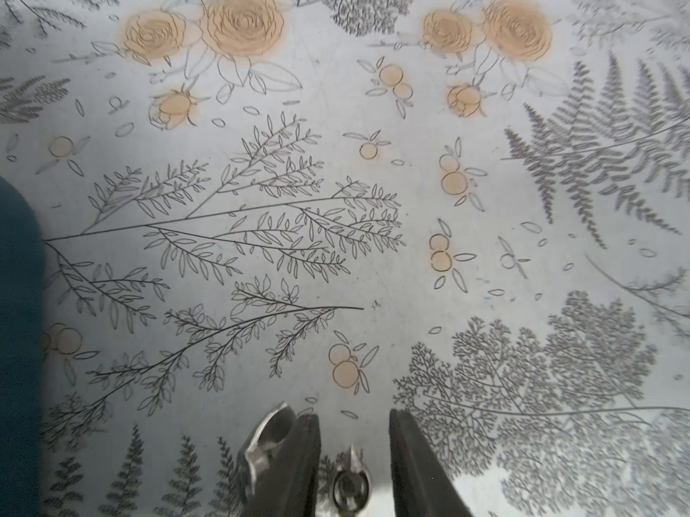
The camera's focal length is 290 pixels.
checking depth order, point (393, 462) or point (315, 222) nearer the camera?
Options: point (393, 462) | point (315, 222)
point (393, 462)
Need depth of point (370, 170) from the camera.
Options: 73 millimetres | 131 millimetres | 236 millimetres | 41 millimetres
131 millimetres
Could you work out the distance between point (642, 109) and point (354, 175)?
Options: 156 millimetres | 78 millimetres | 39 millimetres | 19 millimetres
156 millimetres
